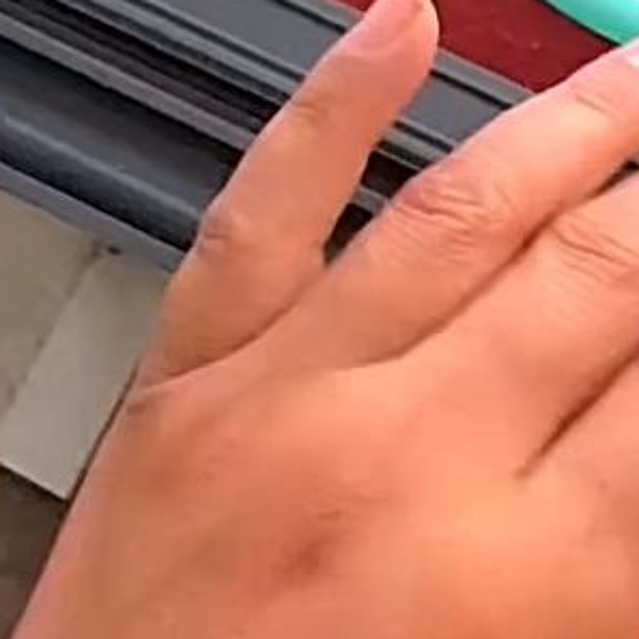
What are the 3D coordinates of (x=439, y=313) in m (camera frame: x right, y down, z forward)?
(0.018, -0.001, 0.192)

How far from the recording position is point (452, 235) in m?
0.192

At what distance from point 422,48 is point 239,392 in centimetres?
6.0

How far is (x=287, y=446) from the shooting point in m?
0.188

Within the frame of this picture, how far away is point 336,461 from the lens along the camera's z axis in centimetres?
18.3

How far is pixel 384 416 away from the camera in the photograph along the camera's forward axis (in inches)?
7.28

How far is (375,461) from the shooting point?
182 mm

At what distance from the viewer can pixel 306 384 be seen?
0.192 metres

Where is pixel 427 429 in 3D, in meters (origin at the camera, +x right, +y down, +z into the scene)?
(0.015, 0.015, 0.184)

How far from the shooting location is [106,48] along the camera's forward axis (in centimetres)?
24.6

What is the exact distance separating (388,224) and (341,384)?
0.026 m

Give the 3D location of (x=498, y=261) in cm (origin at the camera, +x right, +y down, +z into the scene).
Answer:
(2.7, -0.9, 19.5)

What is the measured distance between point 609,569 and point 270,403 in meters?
0.054

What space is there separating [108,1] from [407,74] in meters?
0.078

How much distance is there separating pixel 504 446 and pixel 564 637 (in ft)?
0.090

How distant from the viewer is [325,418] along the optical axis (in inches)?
7.39

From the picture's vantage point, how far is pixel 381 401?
0.610ft
